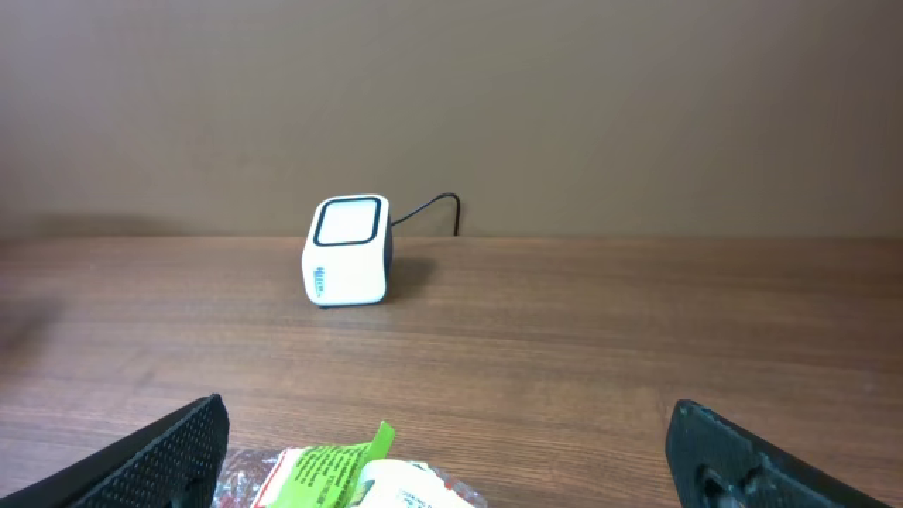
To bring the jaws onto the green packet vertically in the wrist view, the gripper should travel 6.1 inches down.
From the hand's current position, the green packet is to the left.
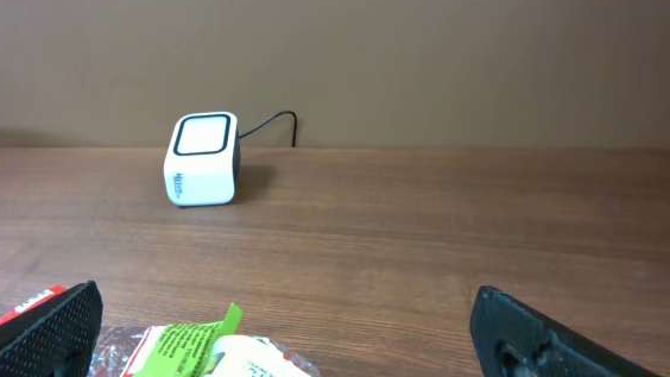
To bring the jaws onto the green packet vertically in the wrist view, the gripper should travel 6.1 inches down.
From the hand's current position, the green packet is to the left.
